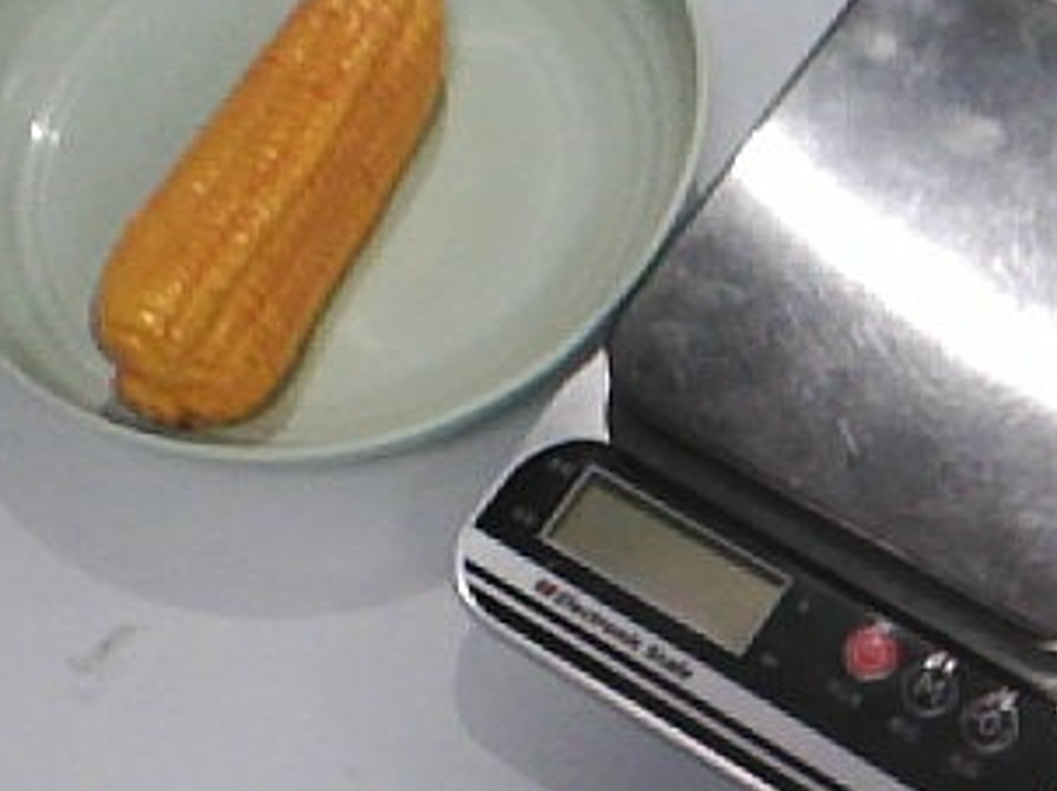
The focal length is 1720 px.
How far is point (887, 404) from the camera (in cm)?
37.1
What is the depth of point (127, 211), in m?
0.45
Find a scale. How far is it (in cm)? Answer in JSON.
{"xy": [880, 509], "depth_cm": 36.2}
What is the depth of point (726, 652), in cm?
36.7
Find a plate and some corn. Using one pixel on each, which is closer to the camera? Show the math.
Plate: at (544, 187), depth ≈ 44.1 cm
Corn: at (218, 281), depth ≈ 39.0 cm
Depths: 39.0 < 44.1
Answer: corn
